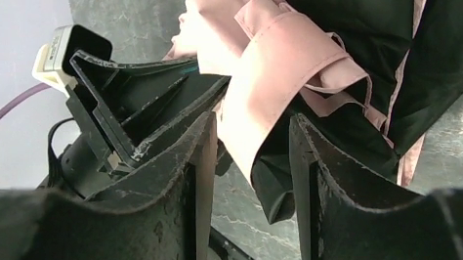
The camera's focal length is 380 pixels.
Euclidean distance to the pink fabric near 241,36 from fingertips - 1.7 inches.
